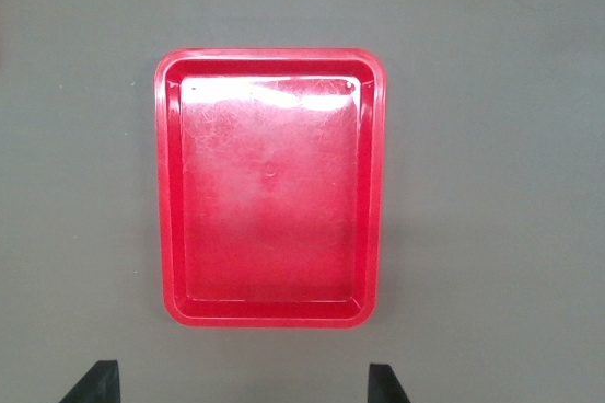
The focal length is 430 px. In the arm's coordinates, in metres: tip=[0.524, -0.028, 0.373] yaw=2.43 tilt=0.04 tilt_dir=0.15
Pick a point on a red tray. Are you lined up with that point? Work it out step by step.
Red tray: pixel (269, 135)
Going straight down, the gripper lands at: (271, 224)
Gap right in the image: about -0.001 m
Gap up in the image: about 0.110 m
Image right, in the arm's axes = (cos(yaw), sin(yaw)) = (cos(2.43), sin(2.43)) = (-0.757, 0.653)
Image up, in the arm's axes = (-sin(yaw), cos(yaw)) = (-0.653, -0.757)
Move = gap right * image right + gap up * image up = -0.001 * (-0.757, 0.653) + 0.110 * (-0.653, -0.757) = (-0.071, -0.084) m
Target = tip + move = (0.524, -0.028) + (-0.071, -0.084) = (0.453, -0.112) m
Distance to move = sqrt((-0.071)^2 + (-0.084)^2) = 0.110 m
Lined up (within 0.02 m)? 0.110 >= 0.02, so no
